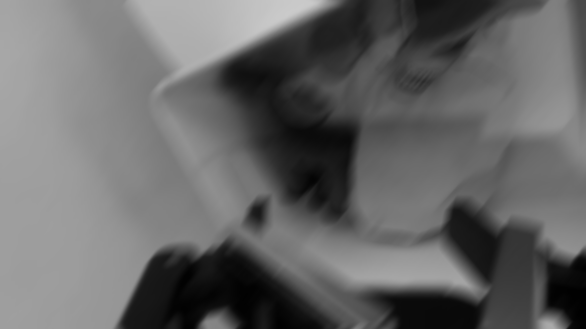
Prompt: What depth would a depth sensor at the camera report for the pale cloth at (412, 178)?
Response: Around 34.9 cm.

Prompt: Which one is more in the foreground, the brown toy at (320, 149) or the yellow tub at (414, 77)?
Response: That would be the yellow tub.

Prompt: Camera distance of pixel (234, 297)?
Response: 11.3 cm, roughly.

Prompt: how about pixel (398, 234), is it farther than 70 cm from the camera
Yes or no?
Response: no

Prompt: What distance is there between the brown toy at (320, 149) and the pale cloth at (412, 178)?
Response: I get 10.8 cm.

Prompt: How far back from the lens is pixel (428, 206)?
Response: 35.5 cm.

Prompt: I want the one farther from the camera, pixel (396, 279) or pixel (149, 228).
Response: Probably pixel (149, 228).

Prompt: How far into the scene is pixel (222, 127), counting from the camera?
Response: Estimated at 38.2 cm.

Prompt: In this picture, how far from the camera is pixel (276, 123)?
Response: Close to 39.2 cm.

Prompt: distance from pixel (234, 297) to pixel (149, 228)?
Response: It's about 61.0 cm.

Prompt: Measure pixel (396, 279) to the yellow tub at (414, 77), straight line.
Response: Close to 22.0 cm.

